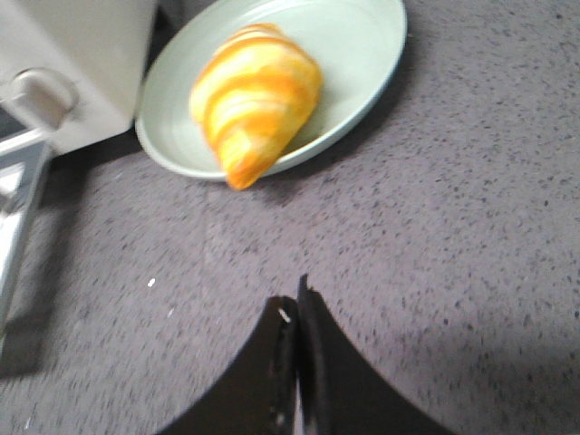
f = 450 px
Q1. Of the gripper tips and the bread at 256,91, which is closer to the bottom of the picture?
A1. The gripper tips

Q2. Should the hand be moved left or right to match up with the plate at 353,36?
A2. Right

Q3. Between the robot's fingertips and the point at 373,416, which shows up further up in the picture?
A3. The robot's fingertips

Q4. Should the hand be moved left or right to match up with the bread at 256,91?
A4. Left

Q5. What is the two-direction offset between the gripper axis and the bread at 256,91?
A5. Left 0.8 in, up 1.7 in

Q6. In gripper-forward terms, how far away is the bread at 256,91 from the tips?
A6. 6.0 in

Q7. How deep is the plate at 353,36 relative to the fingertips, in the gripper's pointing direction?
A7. 9.5 in

